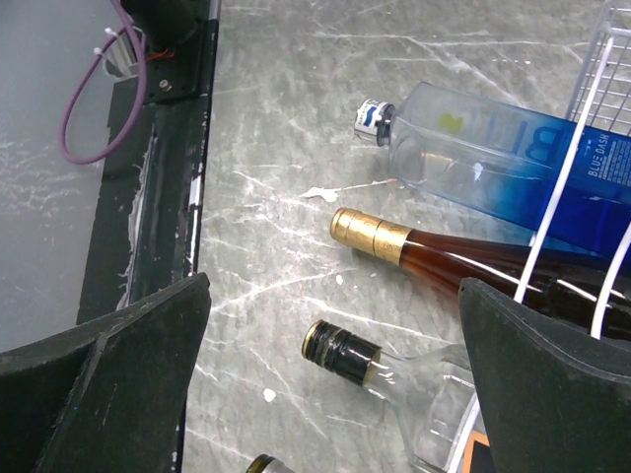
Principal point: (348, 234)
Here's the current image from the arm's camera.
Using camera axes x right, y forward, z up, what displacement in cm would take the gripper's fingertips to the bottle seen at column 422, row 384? (4.8, 9.5, -6.7)
